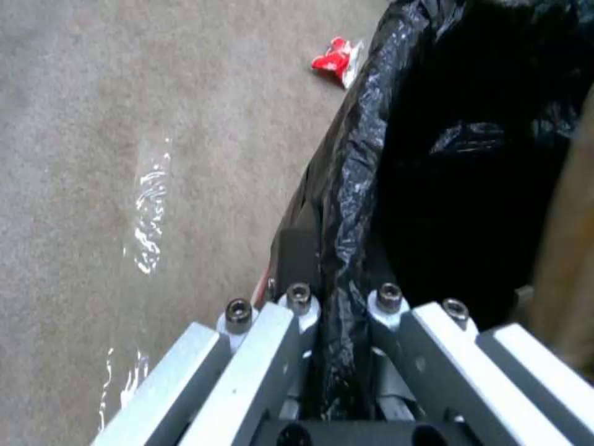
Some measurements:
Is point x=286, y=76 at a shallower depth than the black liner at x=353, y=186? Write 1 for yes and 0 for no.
0
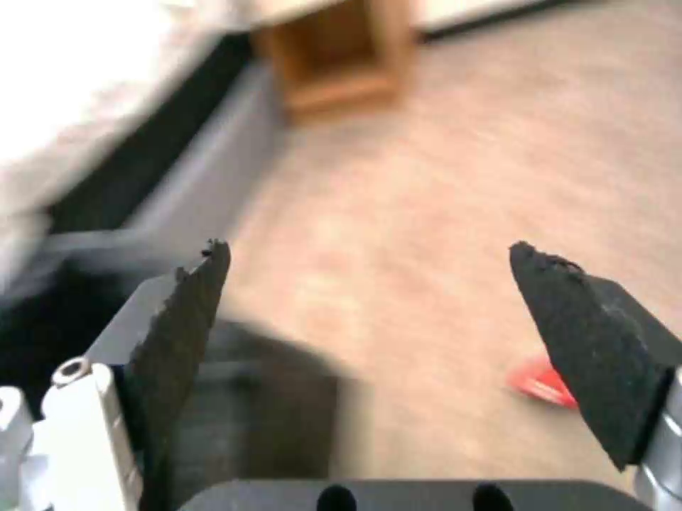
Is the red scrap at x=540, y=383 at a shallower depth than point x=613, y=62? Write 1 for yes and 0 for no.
1
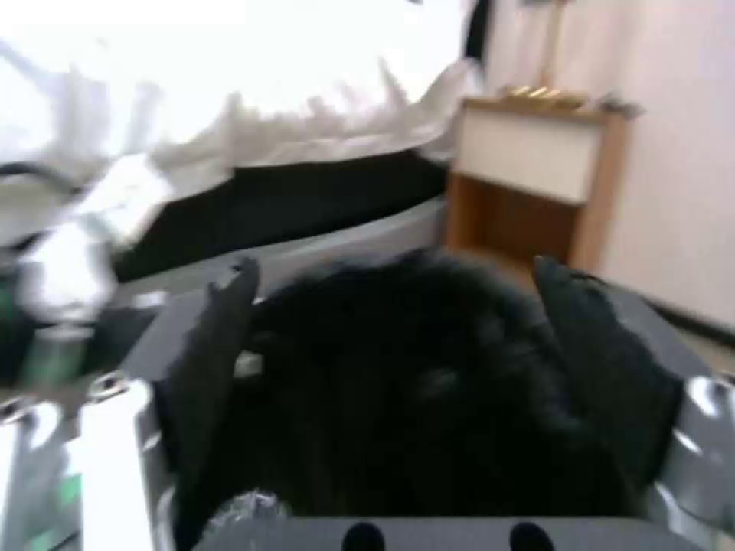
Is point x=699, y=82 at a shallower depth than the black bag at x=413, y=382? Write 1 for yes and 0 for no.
0
